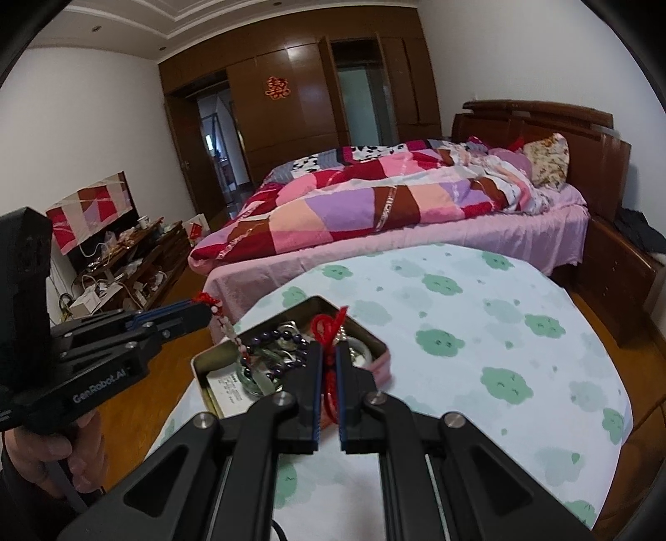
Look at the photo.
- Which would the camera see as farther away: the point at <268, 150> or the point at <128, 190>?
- The point at <268, 150>
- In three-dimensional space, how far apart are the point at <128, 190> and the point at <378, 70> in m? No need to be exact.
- ~3.3 m
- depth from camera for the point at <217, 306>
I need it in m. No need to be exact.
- ~0.2 m
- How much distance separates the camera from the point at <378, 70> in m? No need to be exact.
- ~2.5 m
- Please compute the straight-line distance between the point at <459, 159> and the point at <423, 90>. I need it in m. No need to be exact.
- ~2.2 m
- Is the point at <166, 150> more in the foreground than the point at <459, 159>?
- No
